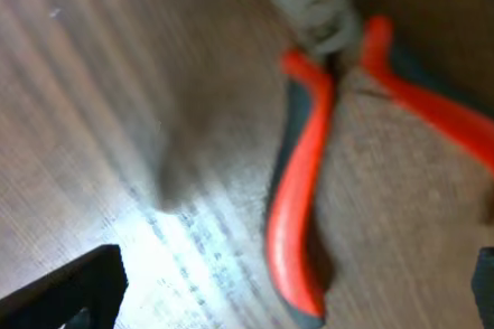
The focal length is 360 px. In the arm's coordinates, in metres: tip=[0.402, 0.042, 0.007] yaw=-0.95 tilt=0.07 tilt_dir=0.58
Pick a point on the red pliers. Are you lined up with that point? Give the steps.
Red pliers: pixel (300, 156)
Spot straight below the gripper: (294, 245)
Offset right in the image ≈ 0.001 m
Offset up in the image ≈ 0.027 m
Image right, in the arm's axes = (cos(yaw), sin(yaw)) = (cos(-0.95), sin(-0.95)) = (0.582, -0.813)
Image up, in the arm's axes = (-sin(yaw), cos(yaw)) = (0.813, 0.582)
Move = offset right × image right + offset up × image up = 0.001 × (0.582, -0.813) + 0.027 × (0.813, 0.582) = (0.023, 0.015) m
New position = tip + move = (0.402, 0.042) + (0.023, 0.015) = (0.425, 0.057) m
Length of the move = √(0.023² + 0.015²) = 0.027 m
Lined up (within 0.02 m)? 0.027 ≥ 0.02, so no
